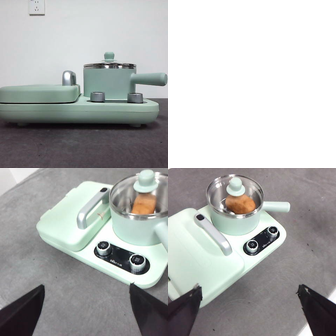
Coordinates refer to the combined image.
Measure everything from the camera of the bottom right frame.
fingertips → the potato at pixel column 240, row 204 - 348 mm.
